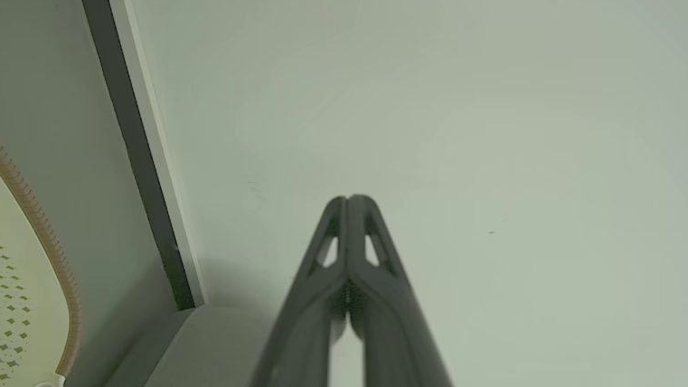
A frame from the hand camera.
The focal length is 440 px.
(1) What's the camera's distance to the point at x=518, y=10 in cm?
Solution: Estimated at 30.3 cm.
(2) Please tell me the depth of the point at x=589, y=362 as seen from the camera. Use cm.
Solution: Roughly 41.0 cm from the viewpoint.
(3) Looking from the camera, how much further away is the point at x=434, y=171 than the point at x=661, y=2 in cm?
Solution: About 8.9 cm.
(4) I'd like to know the distance between the point at x=518, y=10 and the point at x=399, y=114. Use cm.
Solution: Somewhere around 11.2 cm.
